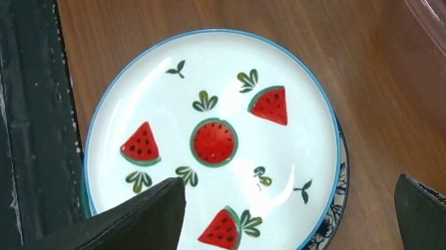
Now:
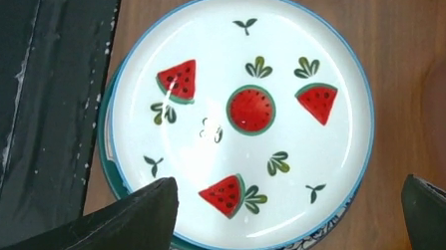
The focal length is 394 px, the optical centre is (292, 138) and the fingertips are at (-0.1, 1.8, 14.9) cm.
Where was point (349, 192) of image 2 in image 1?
[334, 178]
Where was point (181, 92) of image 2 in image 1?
[146, 155]
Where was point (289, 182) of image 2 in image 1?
[277, 193]
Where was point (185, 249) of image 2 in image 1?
out of view
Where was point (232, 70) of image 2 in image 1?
[183, 114]
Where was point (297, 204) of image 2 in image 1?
[293, 210]
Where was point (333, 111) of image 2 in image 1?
[289, 108]
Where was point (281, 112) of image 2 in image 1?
[242, 131]
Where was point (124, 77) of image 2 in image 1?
[91, 164]
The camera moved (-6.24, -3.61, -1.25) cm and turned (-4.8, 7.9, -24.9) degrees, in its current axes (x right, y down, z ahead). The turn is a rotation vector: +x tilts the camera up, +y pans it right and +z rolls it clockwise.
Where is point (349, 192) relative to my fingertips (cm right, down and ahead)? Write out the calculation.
Same point in image 1: (334, 178)
Lens distortion: small
With the camera's turn undone = (334, 178) rotated by (4.8, -7.9, 24.9) degrees = (268, 148)
Disparity in x = 268 − 349 = -81 px
Pixels from centre = 268 − 292 = -24 px
Depth = (focal length × move right − pixels from centre × move ahead) / disparity = (394 × (-6.24) − (-24) × (-1.25)) / (-81) = (-2458.56 − 30) / (-81) = -2488.56 / (-81) = 30.7 cm
Right of the camera = (x − centre x) × depth / focal length = (349 − 292) × 30.7 / 394 = 4.4 cm
Down from the camera = (y − centre y) × depth / focal length = (192 − 138) × 30.7 / 394 = 4.2 cm
From the fingertips = (right, down, depth) − fingertips = (4.4, 4.2, 30.7) − (-0.1, 1.8, 14.9) = (4.5, 2.4, 15.8) cm
Would closing now pinch that exact spot? no
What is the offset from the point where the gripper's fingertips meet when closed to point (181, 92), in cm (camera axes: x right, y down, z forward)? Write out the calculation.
Same point in image 1: (146, 155)
Lens distortion: small
With the camera's turn undone = (146, 155) rotated by (4.8, -7.9, 24.9) degrees = (95, 43)
Disparity in x = 95 − 181 = -86 px
Pixels from centre = 95 − 292 = -197 px
Depth = (focal length × move right − pixels from centre × move ahead) / disparity = (394 × (-6.24) − (-197) × (-1.25)) / (-86) = (-2458.56 − 246.25) / (-86) = -2704.81 / (-86) = 31.5 cm
Right of the camera = (x − centre x) × depth / focal length = (181 − 292) × 31.5 / 394 = -8.9 cm
Down from the camera = (y − centre y) × depth / focal length = (92 − 138) × 31.5 / 394 = -3.7 cm
From the fingertips = (right, down, depth) − fingertips = (-8.9, -3.7, 31.5) − (-0.1, 1.8, 14.9) = (-8.8, -5.5, 16.6) cm
Would closing now pinch that exact spot? no
